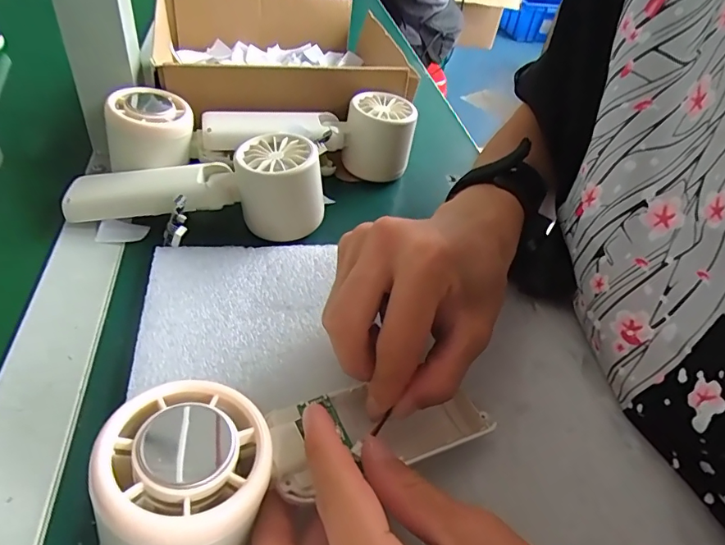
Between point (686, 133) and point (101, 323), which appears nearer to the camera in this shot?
point (686, 133)

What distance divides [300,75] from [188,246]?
0.167 m

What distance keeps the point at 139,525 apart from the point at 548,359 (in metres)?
0.218

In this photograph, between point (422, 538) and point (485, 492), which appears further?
point (485, 492)

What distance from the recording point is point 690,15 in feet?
0.733

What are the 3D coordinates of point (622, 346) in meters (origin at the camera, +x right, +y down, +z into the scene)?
(0.129, 0.037, 0.239)

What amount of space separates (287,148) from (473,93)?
8.082 ft

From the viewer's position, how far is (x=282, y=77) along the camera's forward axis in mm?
374

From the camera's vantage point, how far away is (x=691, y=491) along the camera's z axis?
221 millimetres

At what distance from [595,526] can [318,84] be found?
341 millimetres

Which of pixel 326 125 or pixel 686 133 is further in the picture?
pixel 326 125

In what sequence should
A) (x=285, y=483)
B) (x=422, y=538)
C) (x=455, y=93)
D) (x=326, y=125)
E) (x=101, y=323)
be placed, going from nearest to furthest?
(x=422, y=538) → (x=285, y=483) → (x=101, y=323) → (x=326, y=125) → (x=455, y=93)

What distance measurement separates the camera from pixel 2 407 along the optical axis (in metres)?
0.223

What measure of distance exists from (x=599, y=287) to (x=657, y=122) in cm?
8.5

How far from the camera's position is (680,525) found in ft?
0.689

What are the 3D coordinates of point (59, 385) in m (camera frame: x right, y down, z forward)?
(-0.150, 0.056, 0.238)

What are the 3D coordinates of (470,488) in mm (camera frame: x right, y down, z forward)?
(49, 98, 218)

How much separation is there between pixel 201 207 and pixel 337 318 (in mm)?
162

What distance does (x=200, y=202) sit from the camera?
31.2cm

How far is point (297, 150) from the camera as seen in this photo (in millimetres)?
315

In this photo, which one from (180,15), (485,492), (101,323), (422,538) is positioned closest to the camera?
(422,538)

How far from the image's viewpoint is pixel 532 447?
0.769 feet

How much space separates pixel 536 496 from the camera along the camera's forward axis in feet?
0.710
